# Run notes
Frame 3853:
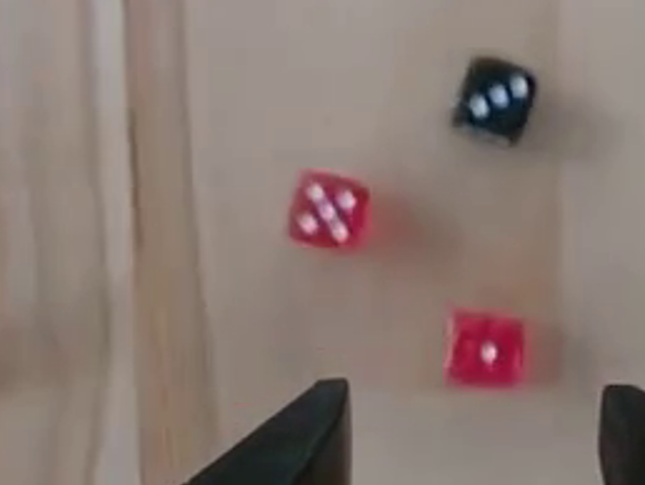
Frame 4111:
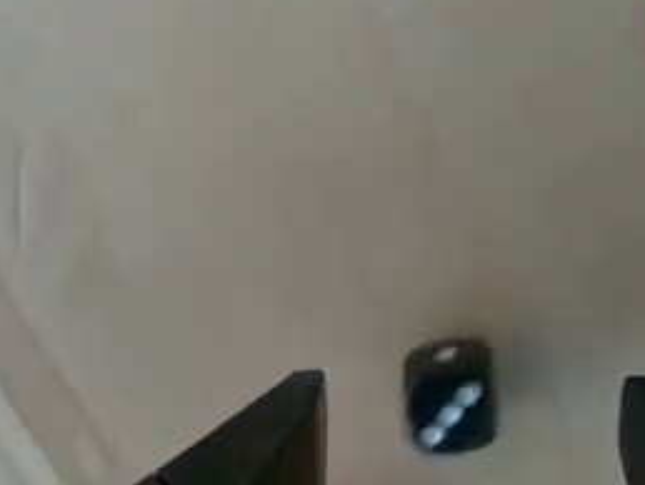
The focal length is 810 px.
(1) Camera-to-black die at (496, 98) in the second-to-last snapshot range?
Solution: 158 millimeters
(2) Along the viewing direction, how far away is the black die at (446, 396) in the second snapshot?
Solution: 120 millimeters
